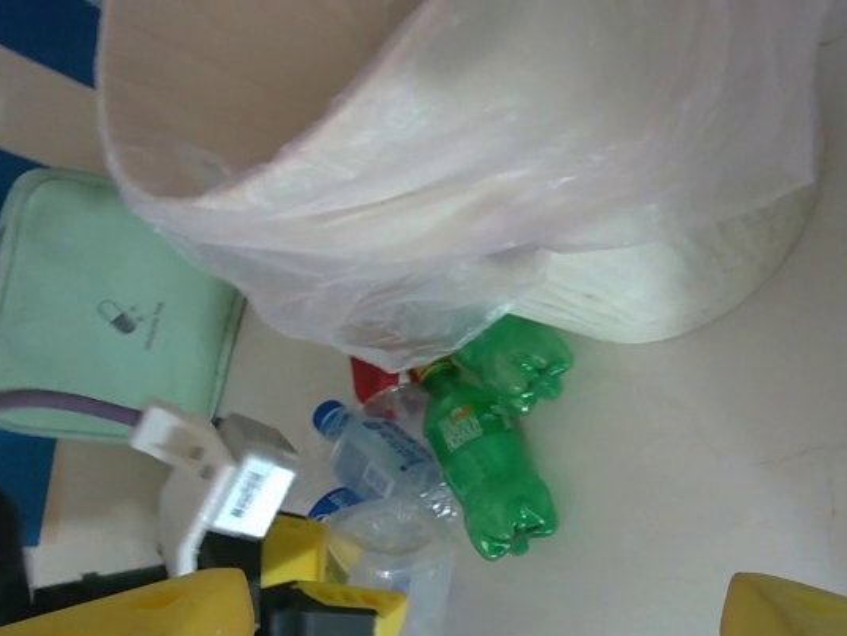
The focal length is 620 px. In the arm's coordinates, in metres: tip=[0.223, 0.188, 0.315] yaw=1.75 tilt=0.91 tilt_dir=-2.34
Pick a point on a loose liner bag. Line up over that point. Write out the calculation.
Loose liner bag: pixel (498, 159)
Spot straight below the gripper: (825, 546)
Offset right in the image ≈ -0.031 m
Offset up in the image ≈ 0.110 m
Image right, in the arm's axes = (cos(yaw), sin(yaw)) = (cos(1.75), sin(1.75)) = (-0.178, 0.984)
Image up, in the arm's axes = (-sin(yaw), cos(yaw)) = (-0.984, -0.178)
Move = offset right × image right + offset up × image up = -0.031 × (-0.178, 0.984) + 0.110 × (-0.984, -0.178) = (-0.103, -0.050) m
Target = tip + move = (0.223, 0.188) + (-0.103, -0.050) = (0.120, 0.138) m
Length of the move = √((-0.103)² + (-0.050)²) = 0.114 m
Lined up to begin with (within 0.02 m)? 0.114 ≥ 0.02, so no
